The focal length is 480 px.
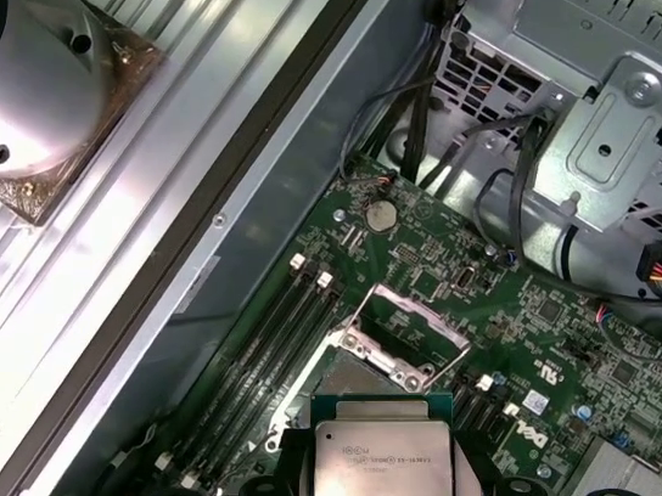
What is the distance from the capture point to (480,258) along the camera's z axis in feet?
1.01

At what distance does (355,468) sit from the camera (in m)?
0.14

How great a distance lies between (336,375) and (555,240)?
171 mm

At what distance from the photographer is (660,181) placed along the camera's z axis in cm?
25.5

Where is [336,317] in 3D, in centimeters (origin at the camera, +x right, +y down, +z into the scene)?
(0.4, 4.5, 31.1)

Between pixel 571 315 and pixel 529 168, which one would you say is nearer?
pixel 529 168

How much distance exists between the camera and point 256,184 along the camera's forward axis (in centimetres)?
17.1

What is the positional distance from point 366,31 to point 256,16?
0.717 ft

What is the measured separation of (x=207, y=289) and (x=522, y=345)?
0.20 meters

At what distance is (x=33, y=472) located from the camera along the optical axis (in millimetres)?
166

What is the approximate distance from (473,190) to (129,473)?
28.8cm

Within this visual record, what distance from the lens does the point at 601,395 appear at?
0.965ft

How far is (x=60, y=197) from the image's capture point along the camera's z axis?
0.36 meters

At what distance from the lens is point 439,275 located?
30.9 centimetres

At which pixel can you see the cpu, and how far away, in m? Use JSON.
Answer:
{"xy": [381, 462], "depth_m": 0.144}

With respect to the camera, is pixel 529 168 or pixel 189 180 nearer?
pixel 529 168

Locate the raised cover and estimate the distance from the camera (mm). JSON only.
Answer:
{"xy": [425, 311], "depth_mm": 306}

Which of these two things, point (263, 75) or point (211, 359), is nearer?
point (211, 359)

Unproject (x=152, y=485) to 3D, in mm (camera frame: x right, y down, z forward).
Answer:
(-114, 152, 310)
